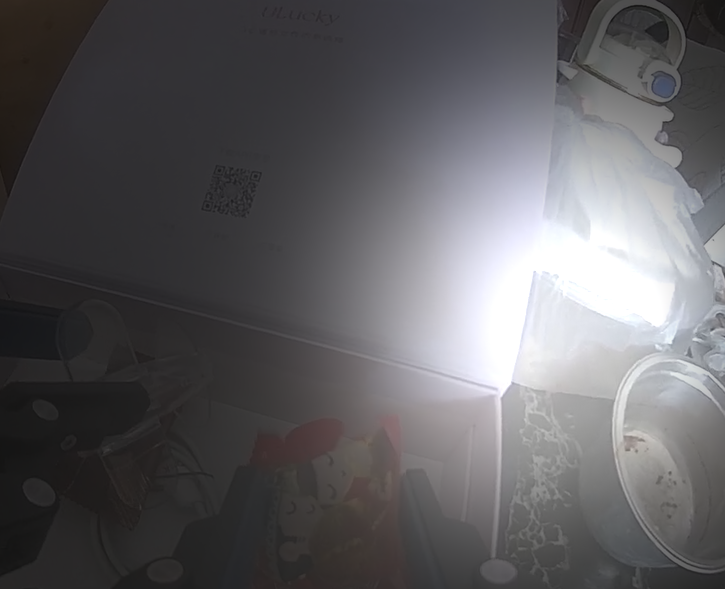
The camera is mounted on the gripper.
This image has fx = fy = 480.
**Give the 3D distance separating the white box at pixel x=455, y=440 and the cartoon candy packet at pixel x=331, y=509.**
Around 93 millimetres

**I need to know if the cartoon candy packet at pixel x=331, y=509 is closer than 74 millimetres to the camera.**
No

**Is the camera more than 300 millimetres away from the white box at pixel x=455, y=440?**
No

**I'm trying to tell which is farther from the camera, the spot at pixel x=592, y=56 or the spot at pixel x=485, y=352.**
The spot at pixel x=592, y=56

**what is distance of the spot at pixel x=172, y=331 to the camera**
Around 170 millimetres

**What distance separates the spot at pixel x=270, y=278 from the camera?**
Around 162 millimetres

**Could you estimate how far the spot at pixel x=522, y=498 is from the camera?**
Around 189 millimetres

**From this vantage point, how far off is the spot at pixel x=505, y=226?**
Around 164 millimetres

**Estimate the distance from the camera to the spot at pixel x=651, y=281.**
Around 163 millimetres

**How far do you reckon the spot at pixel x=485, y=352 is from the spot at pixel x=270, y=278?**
Around 77 millimetres

